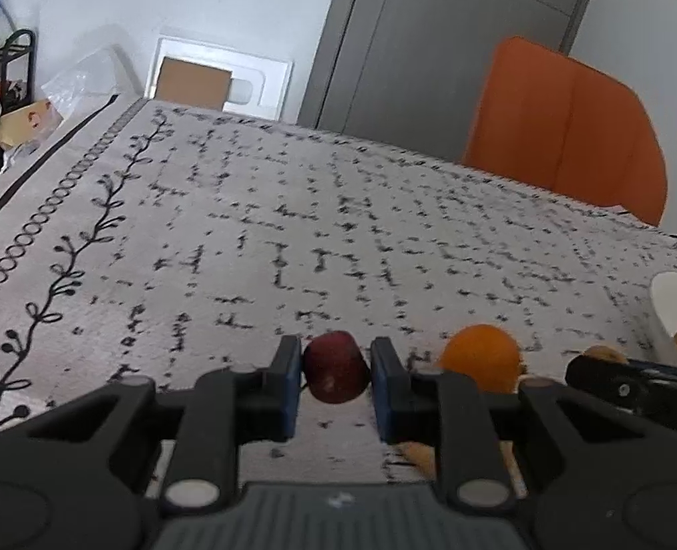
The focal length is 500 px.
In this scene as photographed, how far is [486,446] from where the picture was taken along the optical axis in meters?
0.074

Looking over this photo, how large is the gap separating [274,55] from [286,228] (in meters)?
1.437

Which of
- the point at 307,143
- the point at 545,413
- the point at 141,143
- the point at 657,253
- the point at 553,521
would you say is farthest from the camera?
the point at 657,253

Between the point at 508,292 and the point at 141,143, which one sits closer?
the point at 508,292

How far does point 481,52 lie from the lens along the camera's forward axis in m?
1.591

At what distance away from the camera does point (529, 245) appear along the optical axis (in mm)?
398

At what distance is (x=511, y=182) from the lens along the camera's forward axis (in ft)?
1.721

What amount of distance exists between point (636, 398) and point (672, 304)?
252mm

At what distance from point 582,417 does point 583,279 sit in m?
0.325

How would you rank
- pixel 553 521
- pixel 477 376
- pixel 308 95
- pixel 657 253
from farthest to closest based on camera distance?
pixel 308 95 → pixel 657 253 → pixel 477 376 → pixel 553 521

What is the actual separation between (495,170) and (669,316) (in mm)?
420

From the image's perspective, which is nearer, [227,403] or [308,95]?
[227,403]

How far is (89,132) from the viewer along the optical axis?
345 mm

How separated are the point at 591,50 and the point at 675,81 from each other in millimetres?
461

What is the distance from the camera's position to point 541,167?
30.86 inches

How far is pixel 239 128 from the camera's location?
0.432 m

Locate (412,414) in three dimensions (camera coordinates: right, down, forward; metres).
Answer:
(0.015, 0.029, 0.100)

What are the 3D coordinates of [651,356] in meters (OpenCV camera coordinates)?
(0.231, 0.066, 0.312)

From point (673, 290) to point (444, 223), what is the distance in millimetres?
207

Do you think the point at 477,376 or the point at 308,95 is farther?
the point at 308,95

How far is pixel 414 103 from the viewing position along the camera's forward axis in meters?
1.687

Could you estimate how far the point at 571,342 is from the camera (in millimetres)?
297

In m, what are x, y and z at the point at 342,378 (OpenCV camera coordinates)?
(0.001, 0.028, 0.133)
